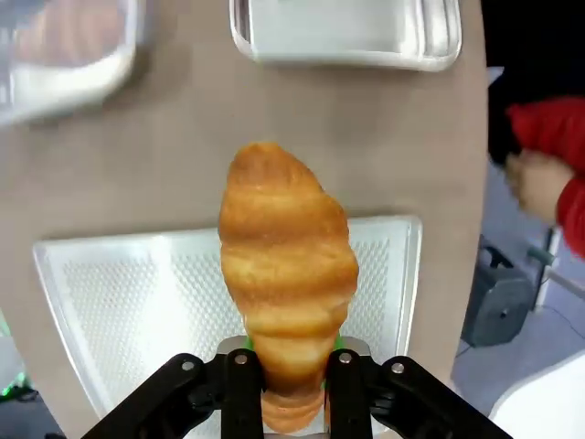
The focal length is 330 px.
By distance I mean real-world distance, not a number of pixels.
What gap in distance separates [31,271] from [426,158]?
1.466 ft

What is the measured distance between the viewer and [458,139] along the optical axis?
299 millimetres

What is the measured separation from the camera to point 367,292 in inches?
13.25

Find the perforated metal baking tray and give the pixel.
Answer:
(119,292)

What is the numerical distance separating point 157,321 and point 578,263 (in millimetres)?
2204

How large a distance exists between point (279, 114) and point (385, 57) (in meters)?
0.10

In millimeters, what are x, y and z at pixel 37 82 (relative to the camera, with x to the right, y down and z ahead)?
(-256, -143, 237)

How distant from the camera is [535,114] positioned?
35.4 centimetres

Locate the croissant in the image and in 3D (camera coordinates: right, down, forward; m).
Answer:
(287, 264), at (-0.002, 0.012, 0.101)

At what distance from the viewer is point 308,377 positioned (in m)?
0.10

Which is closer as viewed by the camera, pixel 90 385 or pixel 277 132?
pixel 277 132

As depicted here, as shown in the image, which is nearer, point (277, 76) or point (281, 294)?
point (281, 294)

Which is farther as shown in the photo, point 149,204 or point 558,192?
point 558,192

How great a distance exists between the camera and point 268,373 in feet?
0.35

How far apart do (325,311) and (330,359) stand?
0.02 meters

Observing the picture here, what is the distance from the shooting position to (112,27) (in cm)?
23.3

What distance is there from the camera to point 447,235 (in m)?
0.33

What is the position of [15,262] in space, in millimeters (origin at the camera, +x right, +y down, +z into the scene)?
(-327, 43, 288)

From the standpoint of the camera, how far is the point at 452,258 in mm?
337
